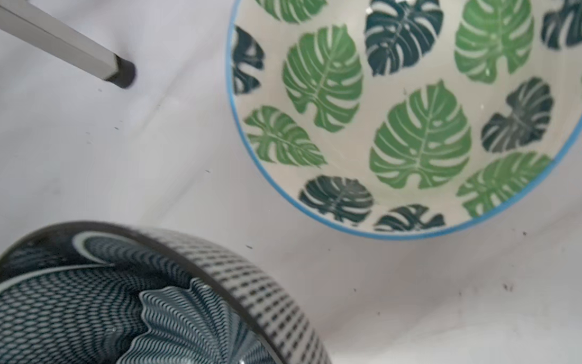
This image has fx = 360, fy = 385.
**Which would the camera see as farther away: the surface at (553, 101) or the surface at (160, 166)?**
The surface at (160, 166)

**For the log: distance between the surface at (551, 13) and the surface at (266, 24)?**
Approx. 10.0 centimetres

**Measure the surface at (577, 72) to the surface at (255, 115), straight line.**
Approx. 10.5 centimetres

**How far does the surface at (255, 115) lie from the point of view of this shot?**
Approx. 13.8 centimetres

**i need the depth for the surface at (577, 72)**
Approx. 9.6 centimetres

**From the camera, how far is the surface at (266, 24)?**
Approx. 14.7 centimetres

**Distance from the surface at (496, 258) to the surface at (160, 166)?**
Approx. 18.6 centimetres

**Tell me if the surface at (551, 13) is nearer to the camera than 4.8 centimetres. True or false?**
False

